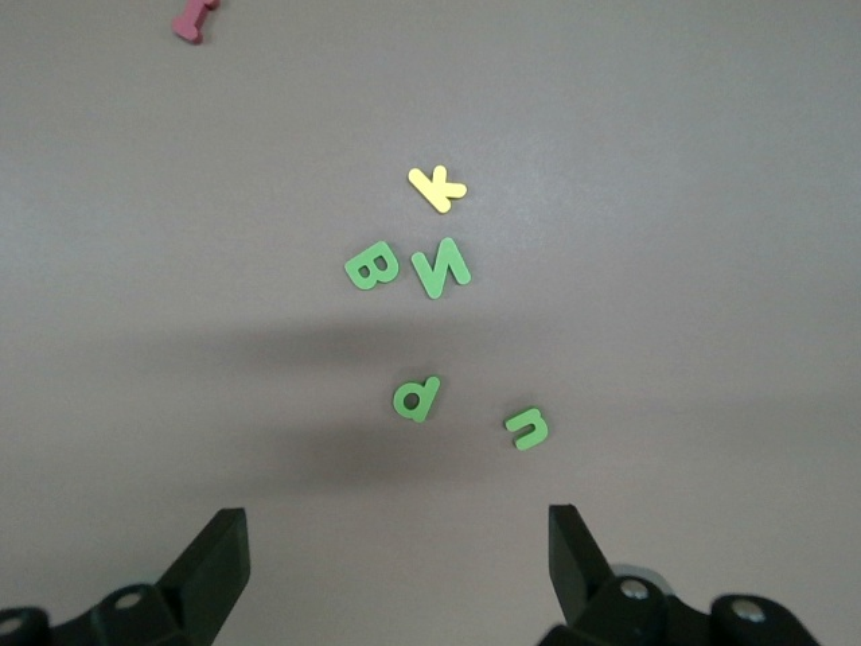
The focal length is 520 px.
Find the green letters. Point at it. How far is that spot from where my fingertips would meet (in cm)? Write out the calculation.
Where the fingertips would meet: pixel (399, 514), depth: about 16.4 cm
Green letters: pixel (428, 396), depth: about 33.8 cm
Ahead = object depth - fingertip depth = 33.8 - 16.4 = 17.4 cm
Right of the fingertips: about 0.8 cm
Down from the fingertips: about -1.4 cm
Total distance = sqrt(ahead^2 + right^2 + down^2) = sqrt(17.4^2 + 0.8^2 + (-1.4)^2) = 17.5 cm
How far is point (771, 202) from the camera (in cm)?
32.9
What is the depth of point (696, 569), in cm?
36.0
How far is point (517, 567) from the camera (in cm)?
36.0
